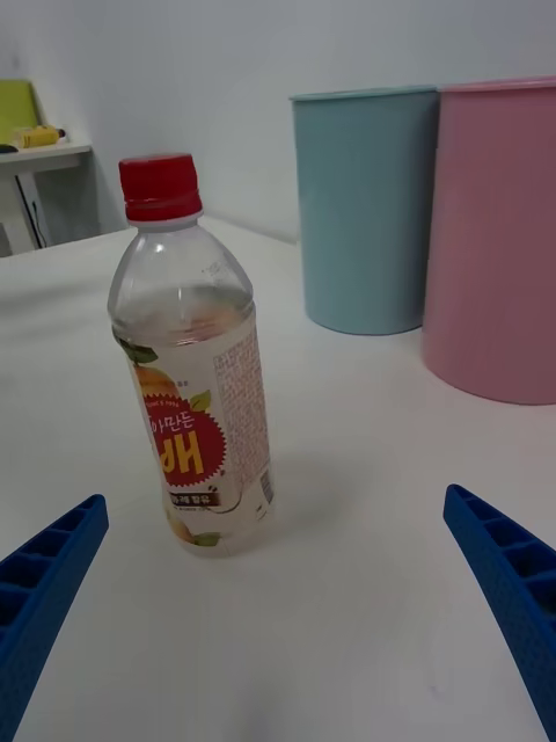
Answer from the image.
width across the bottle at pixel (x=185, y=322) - 6.1 centimeters.
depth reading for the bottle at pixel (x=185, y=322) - 19.2 centimeters.
